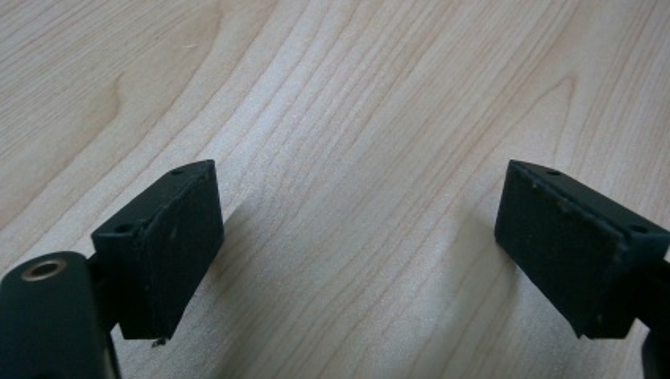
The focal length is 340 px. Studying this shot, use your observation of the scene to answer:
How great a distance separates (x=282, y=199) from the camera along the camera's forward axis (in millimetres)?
105

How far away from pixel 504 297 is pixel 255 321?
68 mm

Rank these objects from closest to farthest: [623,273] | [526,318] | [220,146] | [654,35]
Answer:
[623,273], [526,318], [220,146], [654,35]

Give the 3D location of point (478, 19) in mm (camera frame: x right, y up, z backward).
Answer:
(57, 68, -136)

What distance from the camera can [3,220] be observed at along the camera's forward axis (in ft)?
0.333

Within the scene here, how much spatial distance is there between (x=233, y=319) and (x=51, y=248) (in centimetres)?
5.8

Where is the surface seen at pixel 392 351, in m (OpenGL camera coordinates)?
(0.015, -0.042, -0.088)

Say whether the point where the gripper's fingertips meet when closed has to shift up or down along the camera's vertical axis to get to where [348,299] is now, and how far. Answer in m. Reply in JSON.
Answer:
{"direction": "down", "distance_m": 0.028}

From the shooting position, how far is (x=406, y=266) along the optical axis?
97 millimetres

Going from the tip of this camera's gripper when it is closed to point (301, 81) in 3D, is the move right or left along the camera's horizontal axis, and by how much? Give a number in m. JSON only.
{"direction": "left", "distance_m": 0.022}

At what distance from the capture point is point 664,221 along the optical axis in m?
0.102

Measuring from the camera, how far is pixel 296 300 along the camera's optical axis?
0.304 ft

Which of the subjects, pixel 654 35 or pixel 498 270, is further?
pixel 654 35

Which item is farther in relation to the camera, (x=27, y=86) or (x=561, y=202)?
(x=27, y=86)

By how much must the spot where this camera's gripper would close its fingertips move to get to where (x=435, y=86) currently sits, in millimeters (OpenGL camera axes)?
(26, 39, -11)

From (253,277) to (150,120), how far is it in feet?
0.216

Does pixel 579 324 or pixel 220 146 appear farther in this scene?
pixel 220 146

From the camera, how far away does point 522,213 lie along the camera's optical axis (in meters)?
0.076

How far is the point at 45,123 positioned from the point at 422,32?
0.139 m

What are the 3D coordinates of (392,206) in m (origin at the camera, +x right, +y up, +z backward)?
(0.017, -0.005, -0.104)

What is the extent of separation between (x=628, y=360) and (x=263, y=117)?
0.124 meters

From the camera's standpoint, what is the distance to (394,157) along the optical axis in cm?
11.1

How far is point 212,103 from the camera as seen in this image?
11.9 cm

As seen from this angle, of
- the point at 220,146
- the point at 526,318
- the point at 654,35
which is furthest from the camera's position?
the point at 654,35

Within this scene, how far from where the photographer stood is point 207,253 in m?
0.078

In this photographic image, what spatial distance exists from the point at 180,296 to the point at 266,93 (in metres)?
0.077

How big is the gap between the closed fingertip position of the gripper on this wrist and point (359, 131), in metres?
0.022
